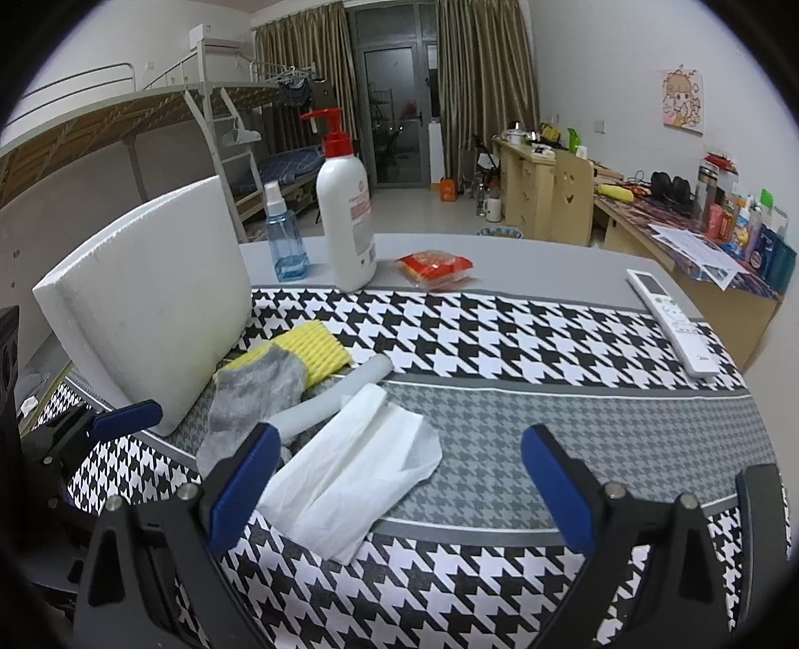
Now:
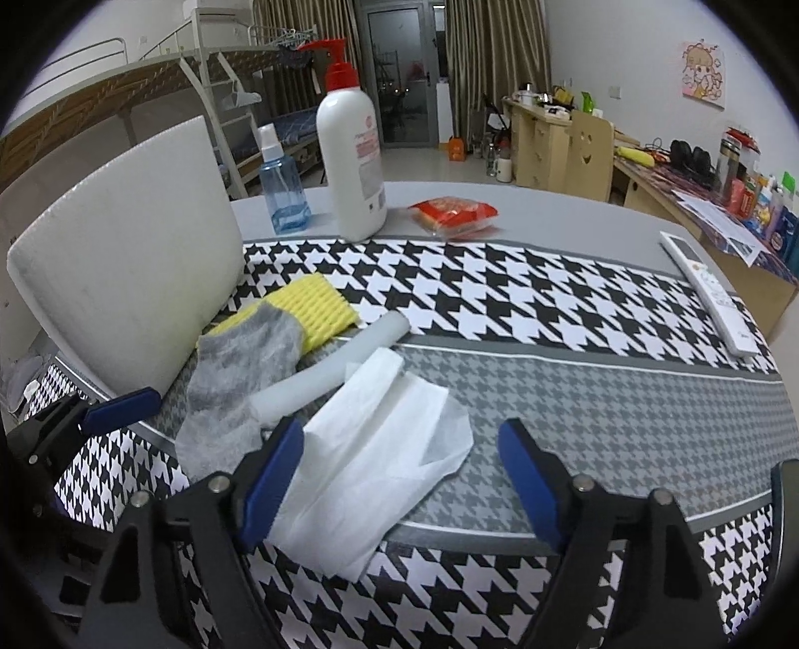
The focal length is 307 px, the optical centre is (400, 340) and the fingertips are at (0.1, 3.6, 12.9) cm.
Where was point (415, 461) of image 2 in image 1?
[395, 470]
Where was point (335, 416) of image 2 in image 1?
[332, 435]
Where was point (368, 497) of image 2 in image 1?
[358, 496]
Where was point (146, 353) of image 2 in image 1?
[170, 382]
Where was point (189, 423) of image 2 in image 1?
[209, 441]
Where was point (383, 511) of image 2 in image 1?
[369, 507]
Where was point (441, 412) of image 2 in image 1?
[416, 433]
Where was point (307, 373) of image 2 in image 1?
[309, 403]
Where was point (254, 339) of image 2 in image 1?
[266, 374]
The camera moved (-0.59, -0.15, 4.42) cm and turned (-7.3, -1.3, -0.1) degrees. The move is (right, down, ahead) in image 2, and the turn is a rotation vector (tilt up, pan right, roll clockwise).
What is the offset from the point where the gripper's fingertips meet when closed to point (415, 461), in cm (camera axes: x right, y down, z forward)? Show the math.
In image 1: (395, 470)
Lens distortion: small
Corrected for the turn = (395, 470) rotated by (7.3, 1.3, 0.1) degrees = (402, 426)
Shift in y = 426 - 461 = -35 px
Pixels from centre = 426 - 340 = 86 px
Depth = (focal length * move down - pixels from centre * move ahead) / shift = (307 * (-0.15) - 86 * 4.42) / (-35) = (-46.05 - 380.12) / (-35) = -426.17 / (-35) = 12.2 cm
Right of the camera ~ 0.6 cm
Down from the camera ~ 5.1 cm
From the fingertips = (right, down, depth) - fingertips = (0.6, 5.1, 12.2) - (0.1, 3.6, 12.9) = (0.5, 1.5, -0.7) cm
Between the fingers? maybe
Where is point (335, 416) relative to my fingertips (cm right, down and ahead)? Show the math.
In image 1: (332, 435)
Lens distortion: too large to triangulate
Estimated depth ~ 13.5 cm
Right of the camera ~ -3.0 cm
Down from the camera ~ 3.5 cm
From the fingertips = (right, down, depth) - fingertips = (-3.0, 3.5, 13.5) - (0.1, 3.6, 12.9) = (-3.1, -0.1, 0.6) cm
Between the fingers? maybe
